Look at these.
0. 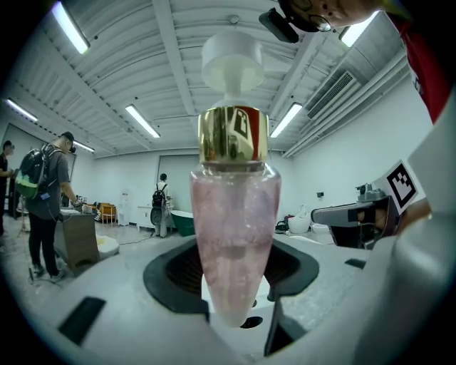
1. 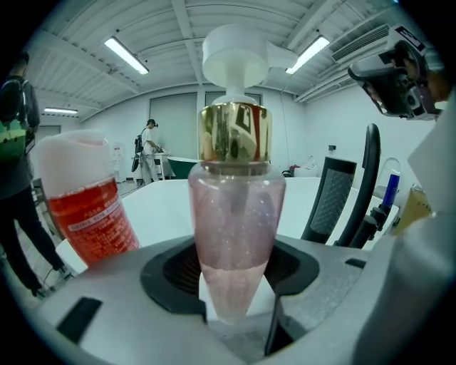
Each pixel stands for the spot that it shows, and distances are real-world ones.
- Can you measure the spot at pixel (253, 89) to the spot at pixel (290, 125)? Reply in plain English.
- That's roughly 1.67 meters.
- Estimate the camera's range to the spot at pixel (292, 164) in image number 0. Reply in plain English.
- Roughly 3.95 meters.
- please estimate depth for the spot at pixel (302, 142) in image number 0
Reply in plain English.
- 2.91 meters or so.
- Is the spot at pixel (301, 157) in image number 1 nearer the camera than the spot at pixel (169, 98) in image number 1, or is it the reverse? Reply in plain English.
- The spot at pixel (169, 98) in image number 1 is closer.
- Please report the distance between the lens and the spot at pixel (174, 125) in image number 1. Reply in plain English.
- 2.87 meters or so.
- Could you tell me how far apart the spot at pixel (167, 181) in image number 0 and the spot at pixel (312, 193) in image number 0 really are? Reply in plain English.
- About 4.96 meters apart.
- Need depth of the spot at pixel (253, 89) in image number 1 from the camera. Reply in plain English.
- 2.68 meters from the camera.
